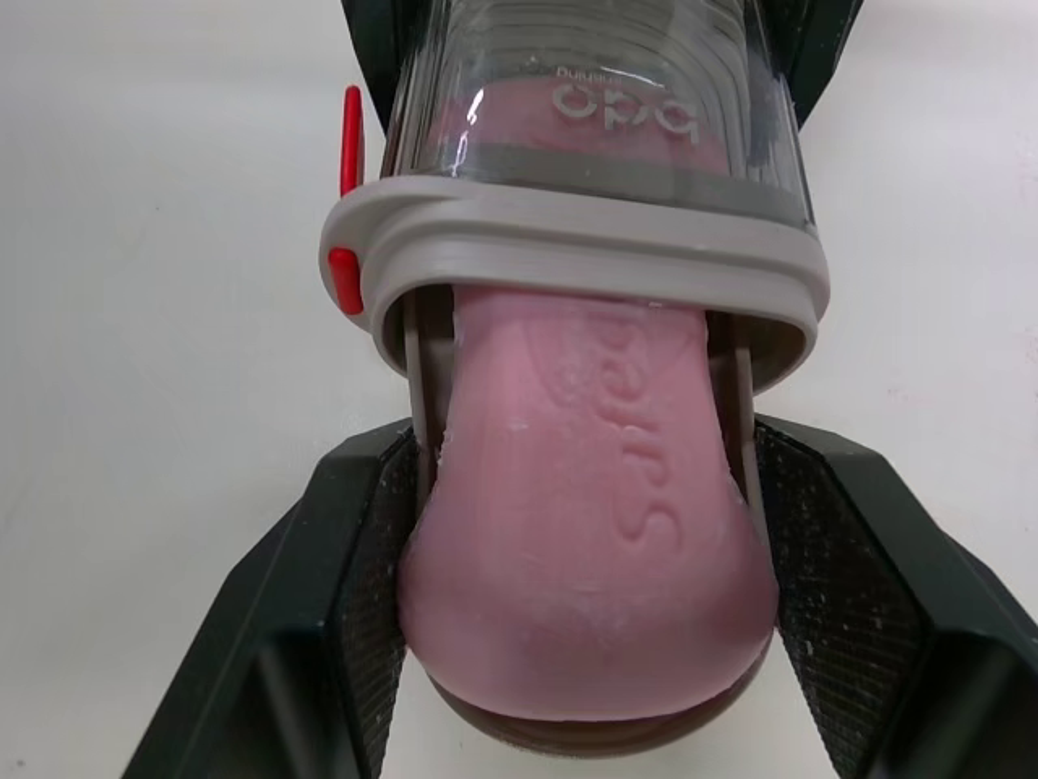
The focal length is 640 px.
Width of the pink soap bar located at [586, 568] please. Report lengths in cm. roughly 3.9 cm
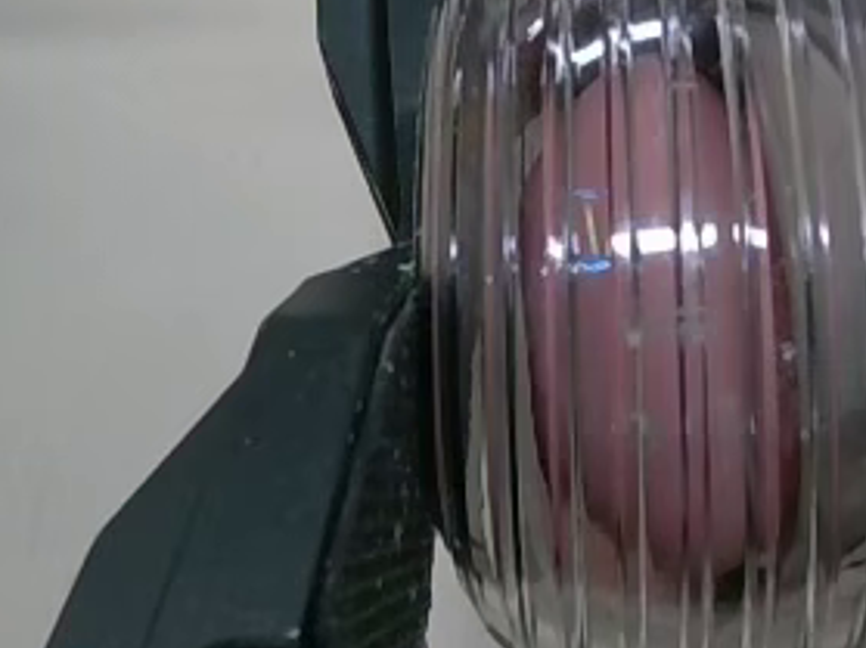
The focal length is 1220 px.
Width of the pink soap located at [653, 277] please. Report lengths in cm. roughly 1.7 cm
